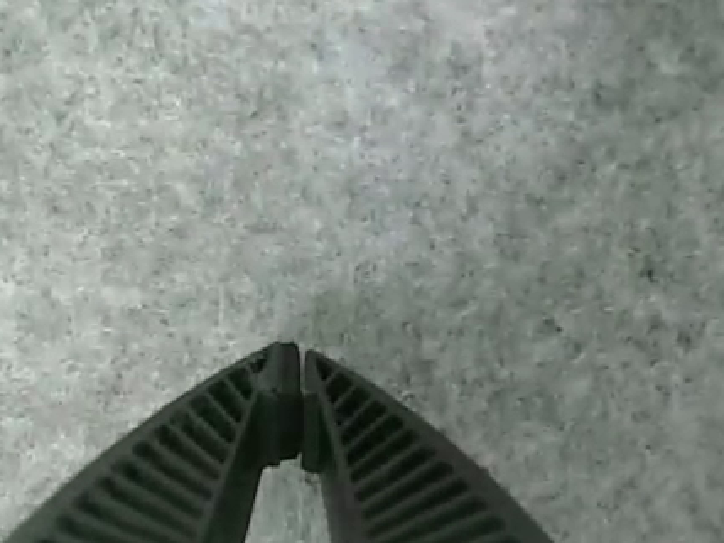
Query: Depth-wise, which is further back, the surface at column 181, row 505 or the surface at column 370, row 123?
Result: I'd go with the surface at column 370, row 123.
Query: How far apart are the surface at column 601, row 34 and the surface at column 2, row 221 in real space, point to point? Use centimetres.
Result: ~11.6 centimeters
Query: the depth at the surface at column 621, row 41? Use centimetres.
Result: I'd say 13.9 centimeters.
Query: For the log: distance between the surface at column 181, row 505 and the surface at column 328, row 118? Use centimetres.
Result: 7.6 centimeters or so.
